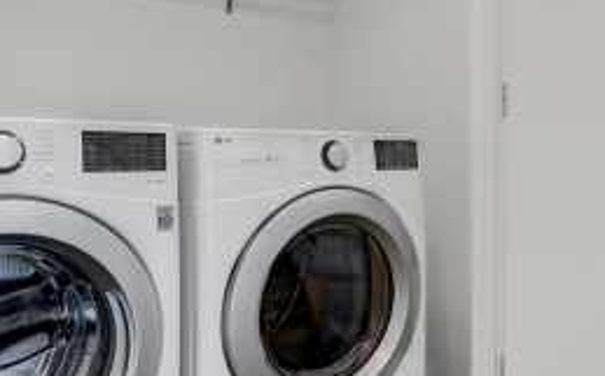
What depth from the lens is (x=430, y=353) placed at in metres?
2.26

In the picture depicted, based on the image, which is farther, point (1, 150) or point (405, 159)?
point (405, 159)

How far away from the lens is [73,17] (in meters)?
2.21

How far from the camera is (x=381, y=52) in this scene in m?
2.43

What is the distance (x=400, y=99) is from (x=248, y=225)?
1065 millimetres

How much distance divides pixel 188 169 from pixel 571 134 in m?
0.88

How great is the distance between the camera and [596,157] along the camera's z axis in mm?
1402

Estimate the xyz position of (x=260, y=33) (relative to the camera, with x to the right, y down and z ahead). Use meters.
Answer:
(-0.14, -0.59, 2.54)

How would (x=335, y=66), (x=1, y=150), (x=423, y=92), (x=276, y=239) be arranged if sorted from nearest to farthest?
(x=1, y=150) < (x=276, y=239) < (x=423, y=92) < (x=335, y=66)

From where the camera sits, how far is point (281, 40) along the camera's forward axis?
258 centimetres

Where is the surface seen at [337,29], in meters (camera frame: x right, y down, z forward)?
(0.16, -0.66, 2.67)

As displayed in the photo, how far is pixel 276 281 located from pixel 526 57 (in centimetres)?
83

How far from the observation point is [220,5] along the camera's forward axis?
2.46m

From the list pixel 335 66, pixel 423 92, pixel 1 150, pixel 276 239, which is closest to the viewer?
pixel 1 150

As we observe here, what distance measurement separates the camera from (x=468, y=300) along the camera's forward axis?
83.1 inches

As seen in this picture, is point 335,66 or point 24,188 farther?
point 335,66

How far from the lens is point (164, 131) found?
55.8 inches

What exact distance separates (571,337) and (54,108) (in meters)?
1.66

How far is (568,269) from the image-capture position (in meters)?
1.46

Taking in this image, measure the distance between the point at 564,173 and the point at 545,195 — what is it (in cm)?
7

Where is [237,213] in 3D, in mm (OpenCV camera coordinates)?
(-130, 54, 1469)

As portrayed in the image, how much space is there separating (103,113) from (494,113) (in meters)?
1.28

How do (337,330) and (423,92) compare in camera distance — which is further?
(423,92)
